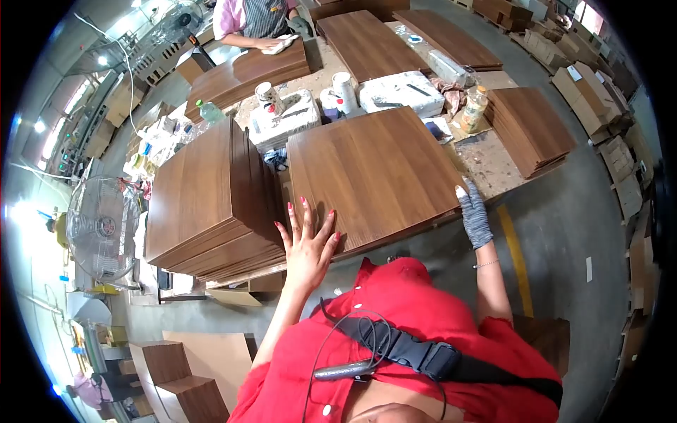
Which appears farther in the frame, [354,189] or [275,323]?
[354,189]

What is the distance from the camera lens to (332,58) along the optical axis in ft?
3.004

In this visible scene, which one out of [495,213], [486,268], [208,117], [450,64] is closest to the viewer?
[486,268]

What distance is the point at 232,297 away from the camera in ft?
4.440

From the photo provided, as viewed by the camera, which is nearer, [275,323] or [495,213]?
[275,323]

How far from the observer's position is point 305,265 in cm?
38.9

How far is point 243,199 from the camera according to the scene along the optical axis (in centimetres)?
43.2

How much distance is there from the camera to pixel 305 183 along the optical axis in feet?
1.669

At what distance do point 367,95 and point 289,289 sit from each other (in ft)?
2.196

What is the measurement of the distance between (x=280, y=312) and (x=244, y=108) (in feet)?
3.221

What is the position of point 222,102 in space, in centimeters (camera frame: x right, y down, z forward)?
(-63.0, -60.7, 94.1)

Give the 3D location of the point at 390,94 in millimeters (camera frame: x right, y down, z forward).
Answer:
(185, -430, 675)

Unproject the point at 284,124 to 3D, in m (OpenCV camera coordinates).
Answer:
(-0.194, -0.324, 0.716)

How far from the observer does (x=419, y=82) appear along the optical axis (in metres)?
0.671

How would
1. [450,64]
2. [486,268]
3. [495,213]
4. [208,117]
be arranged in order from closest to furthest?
[486,268] → [450,64] → [208,117] → [495,213]

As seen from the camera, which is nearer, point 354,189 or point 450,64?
point 354,189

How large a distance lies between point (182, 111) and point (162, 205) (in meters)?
1.089

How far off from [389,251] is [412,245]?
0.565ft

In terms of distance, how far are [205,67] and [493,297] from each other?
3.201m

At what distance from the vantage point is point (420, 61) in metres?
0.732

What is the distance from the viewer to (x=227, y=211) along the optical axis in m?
0.369

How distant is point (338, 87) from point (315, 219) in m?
0.504

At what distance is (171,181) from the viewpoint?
46.1cm
